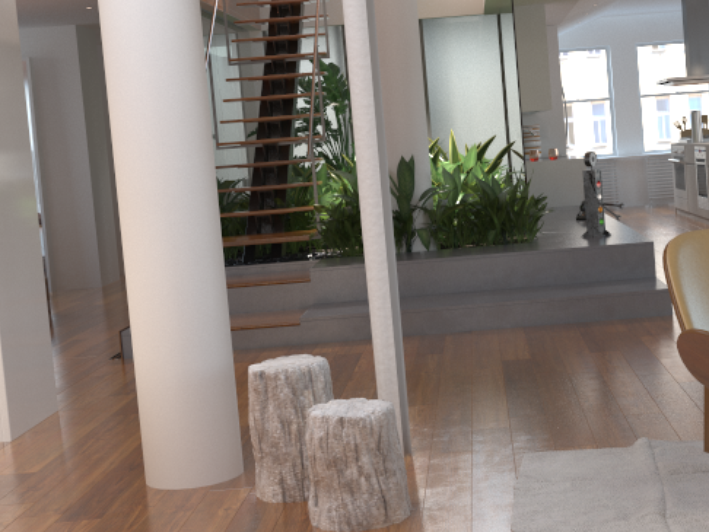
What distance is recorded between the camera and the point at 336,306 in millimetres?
7695

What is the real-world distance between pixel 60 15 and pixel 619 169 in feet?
27.7

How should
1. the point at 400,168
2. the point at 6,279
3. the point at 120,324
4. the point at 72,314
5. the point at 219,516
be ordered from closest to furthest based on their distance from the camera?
the point at 219,516
the point at 6,279
the point at 400,168
the point at 120,324
the point at 72,314

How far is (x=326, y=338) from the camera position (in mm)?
7335

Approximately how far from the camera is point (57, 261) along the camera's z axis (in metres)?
12.0

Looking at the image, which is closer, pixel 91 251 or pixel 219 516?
pixel 219 516

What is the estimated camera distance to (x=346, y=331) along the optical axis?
24.0ft

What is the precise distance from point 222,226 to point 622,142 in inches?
340

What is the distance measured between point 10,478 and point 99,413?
3.60 feet

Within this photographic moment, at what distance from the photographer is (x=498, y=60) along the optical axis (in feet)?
41.3

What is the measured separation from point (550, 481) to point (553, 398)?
4.27ft

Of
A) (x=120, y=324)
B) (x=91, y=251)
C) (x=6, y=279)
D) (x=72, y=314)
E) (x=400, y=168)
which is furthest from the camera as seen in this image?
(x=91, y=251)

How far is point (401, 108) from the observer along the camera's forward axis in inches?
330

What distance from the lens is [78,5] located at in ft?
34.0

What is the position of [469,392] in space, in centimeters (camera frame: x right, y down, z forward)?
(49, 54, 552)

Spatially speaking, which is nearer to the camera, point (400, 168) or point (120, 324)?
point (400, 168)

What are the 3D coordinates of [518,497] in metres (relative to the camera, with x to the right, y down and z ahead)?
(0.49, 0.69, 3.85)

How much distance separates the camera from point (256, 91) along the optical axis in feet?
41.8

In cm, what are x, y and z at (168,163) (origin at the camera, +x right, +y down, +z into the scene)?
(-60, -33, 430)

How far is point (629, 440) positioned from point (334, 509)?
3.96 ft

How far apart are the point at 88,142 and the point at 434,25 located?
3.45 metres

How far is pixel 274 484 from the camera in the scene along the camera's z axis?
410 centimetres
